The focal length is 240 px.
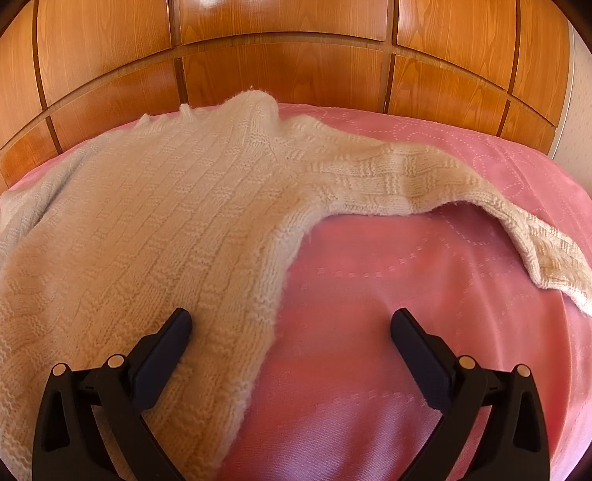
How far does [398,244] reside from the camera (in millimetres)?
138

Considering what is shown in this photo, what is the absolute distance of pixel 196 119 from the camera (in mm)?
234

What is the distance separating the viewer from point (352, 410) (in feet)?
0.253

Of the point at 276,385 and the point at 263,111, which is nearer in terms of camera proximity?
the point at 276,385

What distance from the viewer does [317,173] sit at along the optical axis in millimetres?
162

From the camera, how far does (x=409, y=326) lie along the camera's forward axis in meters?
0.084

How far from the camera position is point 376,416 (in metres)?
0.074

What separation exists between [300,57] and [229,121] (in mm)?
215

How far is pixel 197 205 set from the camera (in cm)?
14.0

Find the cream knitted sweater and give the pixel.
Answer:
[142,226]

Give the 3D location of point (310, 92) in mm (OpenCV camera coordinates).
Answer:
(25, -244, 343)

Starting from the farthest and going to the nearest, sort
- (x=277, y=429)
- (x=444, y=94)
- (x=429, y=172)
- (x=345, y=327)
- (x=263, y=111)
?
(x=444, y=94), (x=263, y=111), (x=429, y=172), (x=345, y=327), (x=277, y=429)

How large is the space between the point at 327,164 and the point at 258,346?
0.130 meters

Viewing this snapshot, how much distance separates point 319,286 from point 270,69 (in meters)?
0.357

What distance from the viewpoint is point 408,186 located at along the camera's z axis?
6.14 inches

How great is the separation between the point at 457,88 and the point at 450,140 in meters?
0.199

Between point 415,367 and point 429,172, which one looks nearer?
point 415,367

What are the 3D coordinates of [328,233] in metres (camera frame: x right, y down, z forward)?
(0.020, -0.004, 0.143)
